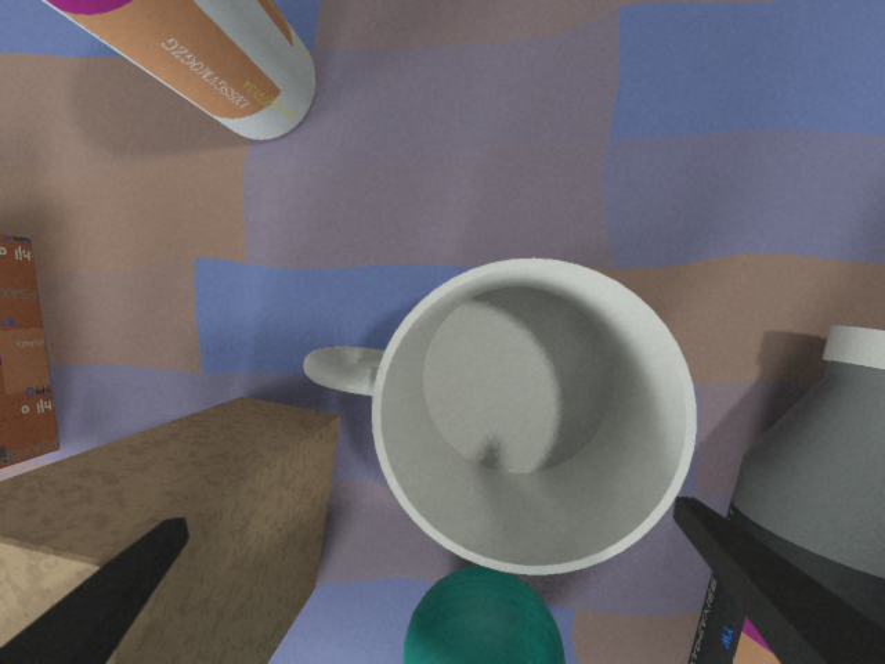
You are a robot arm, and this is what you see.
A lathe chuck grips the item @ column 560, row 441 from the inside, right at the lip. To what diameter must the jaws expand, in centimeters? 9.0
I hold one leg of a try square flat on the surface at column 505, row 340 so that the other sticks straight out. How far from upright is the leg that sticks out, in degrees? 0
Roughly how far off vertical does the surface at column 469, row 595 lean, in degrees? 14
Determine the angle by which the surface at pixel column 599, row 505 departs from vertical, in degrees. 1
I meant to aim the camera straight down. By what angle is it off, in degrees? 7
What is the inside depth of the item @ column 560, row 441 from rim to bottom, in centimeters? 7.1
